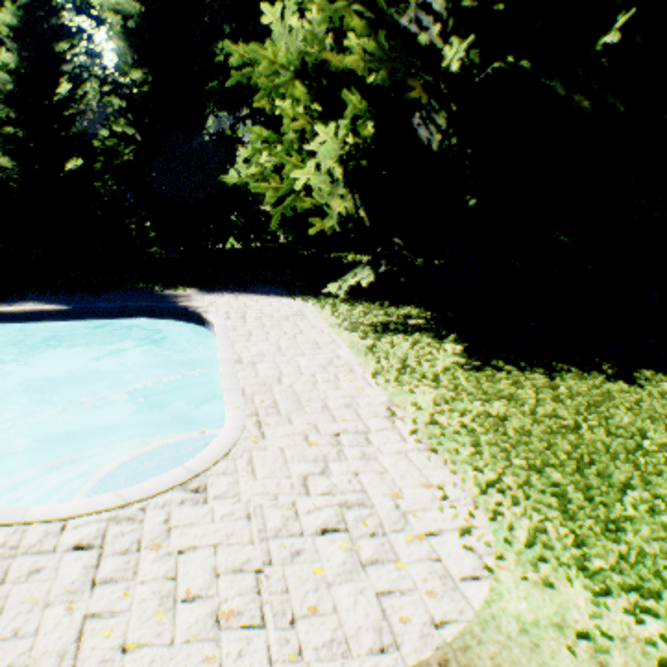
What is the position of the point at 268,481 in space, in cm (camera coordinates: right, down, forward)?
(-83, 173, 739)

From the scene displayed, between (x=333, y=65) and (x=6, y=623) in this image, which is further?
(x=333, y=65)

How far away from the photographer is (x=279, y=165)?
59.2 ft

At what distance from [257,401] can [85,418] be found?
6.20m

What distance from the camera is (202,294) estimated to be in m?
17.1

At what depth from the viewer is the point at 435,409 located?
31.7 feet

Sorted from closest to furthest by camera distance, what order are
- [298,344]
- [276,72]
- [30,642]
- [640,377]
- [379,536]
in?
[30,642] → [379,536] → [640,377] → [298,344] → [276,72]

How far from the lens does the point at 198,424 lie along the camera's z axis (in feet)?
43.7

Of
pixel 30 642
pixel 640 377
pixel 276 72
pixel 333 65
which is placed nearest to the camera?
pixel 30 642

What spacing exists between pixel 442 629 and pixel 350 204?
970 cm

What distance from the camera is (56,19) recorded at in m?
20.1

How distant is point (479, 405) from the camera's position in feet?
32.2

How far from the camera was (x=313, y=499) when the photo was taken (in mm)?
7071

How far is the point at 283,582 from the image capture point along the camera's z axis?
574 cm

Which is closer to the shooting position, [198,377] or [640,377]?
[640,377]

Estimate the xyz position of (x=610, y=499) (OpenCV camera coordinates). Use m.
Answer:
(2.92, 1.73, 7.39)

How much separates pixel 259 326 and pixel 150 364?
412 cm

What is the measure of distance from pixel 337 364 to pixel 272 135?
889 centimetres

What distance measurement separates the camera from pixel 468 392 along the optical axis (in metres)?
10.2

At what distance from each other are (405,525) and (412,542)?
27cm

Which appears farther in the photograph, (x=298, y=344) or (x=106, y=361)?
(x=106, y=361)

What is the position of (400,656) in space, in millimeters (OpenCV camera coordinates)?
(441, 2423, 5087)

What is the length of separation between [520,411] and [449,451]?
1863 mm
